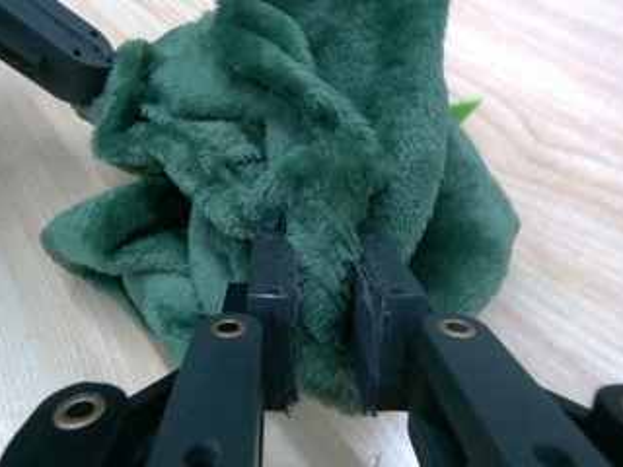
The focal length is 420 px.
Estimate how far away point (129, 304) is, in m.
0.161
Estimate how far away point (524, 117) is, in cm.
19.0
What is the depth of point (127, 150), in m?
0.132
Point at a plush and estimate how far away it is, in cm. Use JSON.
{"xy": [279, 125], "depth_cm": 10.2}
